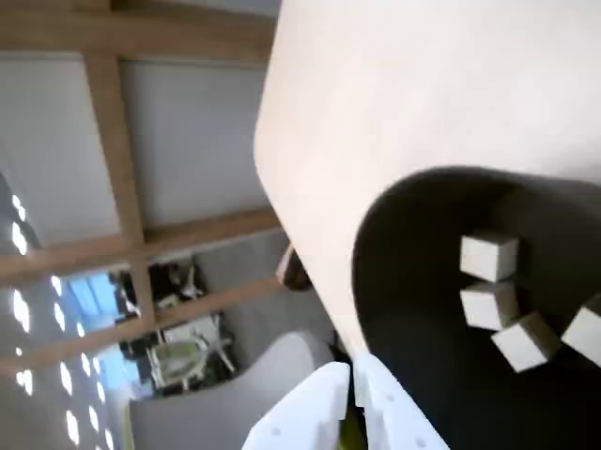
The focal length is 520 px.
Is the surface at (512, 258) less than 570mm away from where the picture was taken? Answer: yes
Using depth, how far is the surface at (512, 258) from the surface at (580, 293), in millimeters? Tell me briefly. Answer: Roughly 48mm.
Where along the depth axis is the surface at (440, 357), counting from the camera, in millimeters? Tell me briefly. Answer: Roughly 286mm.
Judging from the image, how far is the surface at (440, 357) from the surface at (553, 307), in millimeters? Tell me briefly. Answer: Around 72mm, point to point.
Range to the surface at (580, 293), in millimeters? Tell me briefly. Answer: The surface at (580, 293) sits about 242mm away.
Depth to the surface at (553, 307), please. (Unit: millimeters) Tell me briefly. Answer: I'd say 259mm.
